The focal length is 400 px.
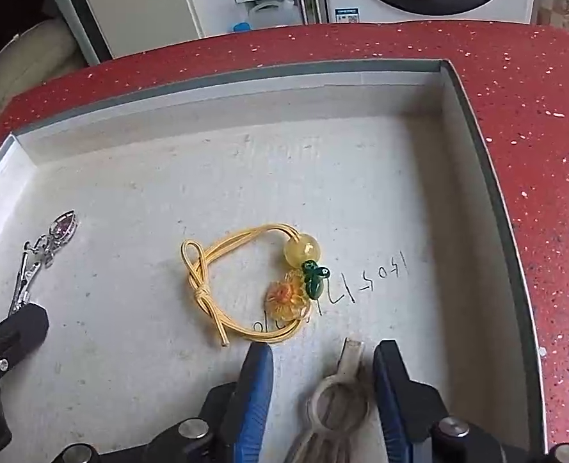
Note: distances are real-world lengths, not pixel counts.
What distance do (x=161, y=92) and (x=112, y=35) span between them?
84.3 centimetres

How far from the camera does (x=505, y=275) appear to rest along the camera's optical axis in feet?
0.353

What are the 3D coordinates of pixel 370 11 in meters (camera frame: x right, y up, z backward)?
(0.226, 0.625, -0.968)

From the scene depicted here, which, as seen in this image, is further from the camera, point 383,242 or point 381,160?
point 381,160

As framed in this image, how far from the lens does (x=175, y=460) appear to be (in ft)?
0.219

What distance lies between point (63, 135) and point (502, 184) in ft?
0.873

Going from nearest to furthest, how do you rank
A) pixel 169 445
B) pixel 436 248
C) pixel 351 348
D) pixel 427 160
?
pixel 169 445
pixel 351 348
pixel 436 248
pixel 427 160

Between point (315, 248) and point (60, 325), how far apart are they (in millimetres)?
127

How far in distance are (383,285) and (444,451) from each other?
81mm

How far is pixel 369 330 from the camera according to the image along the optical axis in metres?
0.134

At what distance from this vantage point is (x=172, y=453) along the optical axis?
2.69 inches

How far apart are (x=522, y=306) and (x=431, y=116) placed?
12.6 cm

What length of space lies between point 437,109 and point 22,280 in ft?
0.775

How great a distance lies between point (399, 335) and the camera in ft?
0.429

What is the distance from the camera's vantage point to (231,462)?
70mm

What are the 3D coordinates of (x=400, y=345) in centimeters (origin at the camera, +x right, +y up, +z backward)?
(4.0, -3.9, -12.8)

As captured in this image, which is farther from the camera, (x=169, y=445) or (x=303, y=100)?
(x=303, y=100)

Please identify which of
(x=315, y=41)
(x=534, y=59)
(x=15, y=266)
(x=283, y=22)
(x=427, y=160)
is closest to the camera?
(x=427, y=160)

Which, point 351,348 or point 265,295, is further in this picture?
point 265,295

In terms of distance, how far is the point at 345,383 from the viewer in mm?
120

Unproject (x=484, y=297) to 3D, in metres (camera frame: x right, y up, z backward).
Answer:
(0.069, -0.023, -0.124)

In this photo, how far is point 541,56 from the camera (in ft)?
0.735

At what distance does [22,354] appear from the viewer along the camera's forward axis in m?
0.138
